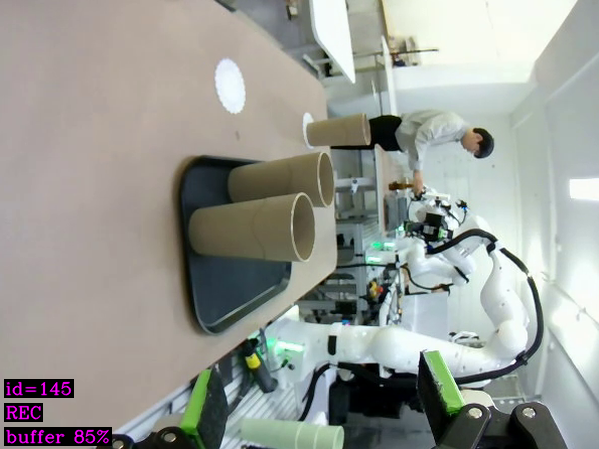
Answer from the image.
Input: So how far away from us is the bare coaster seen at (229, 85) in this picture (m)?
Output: 0.60 m.
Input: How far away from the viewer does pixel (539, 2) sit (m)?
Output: 2.98 m.
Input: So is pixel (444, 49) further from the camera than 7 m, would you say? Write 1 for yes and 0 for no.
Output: 0
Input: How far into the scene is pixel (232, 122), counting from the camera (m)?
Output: 0.61 m.
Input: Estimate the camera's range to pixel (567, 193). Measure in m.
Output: 3.00 m.
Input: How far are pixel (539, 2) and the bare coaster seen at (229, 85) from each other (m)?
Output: 4.41 m.
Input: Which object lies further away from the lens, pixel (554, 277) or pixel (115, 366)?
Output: Pixel (554, 277).
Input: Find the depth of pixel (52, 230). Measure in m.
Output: 0.29 m.
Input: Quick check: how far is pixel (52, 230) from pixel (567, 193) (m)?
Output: 4.03 m.
